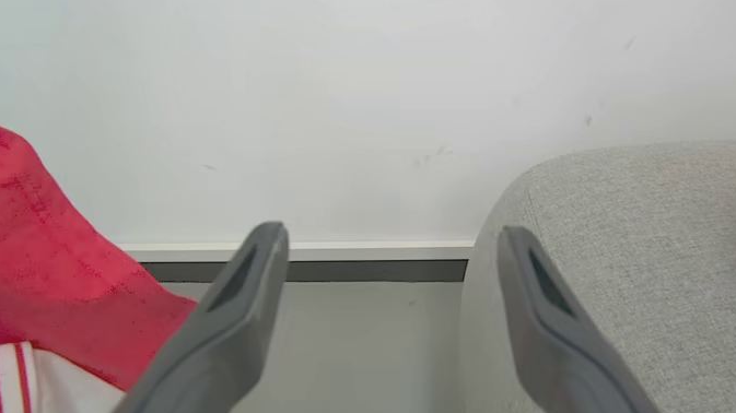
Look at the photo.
Give a pixel on the seat, and its distance along the optical axis in cm. -> (x=686, y=338), 24.1 cm
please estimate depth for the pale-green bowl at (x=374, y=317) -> no pale-green bowl in this image
